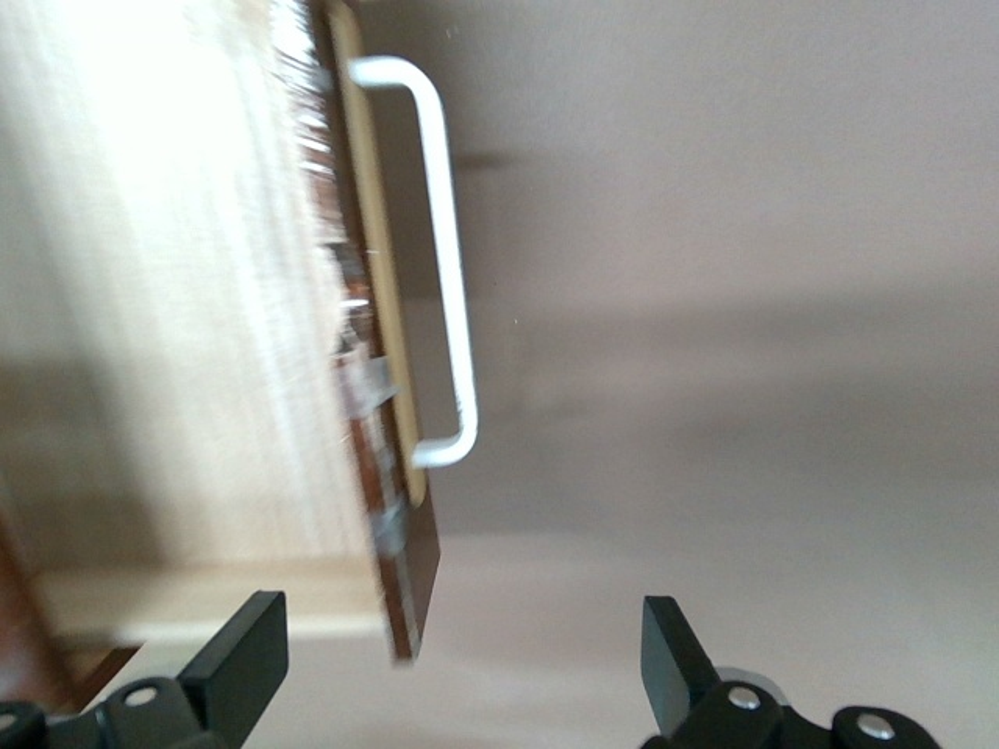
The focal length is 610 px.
Along where the gripper points, the separation between its tips and the white handle is 75 millimeters.
The left/right displacement of the white handle relative to the tool tip is 40 millimeters left.
In my own camera frame, to point at the white handle I have to go up.
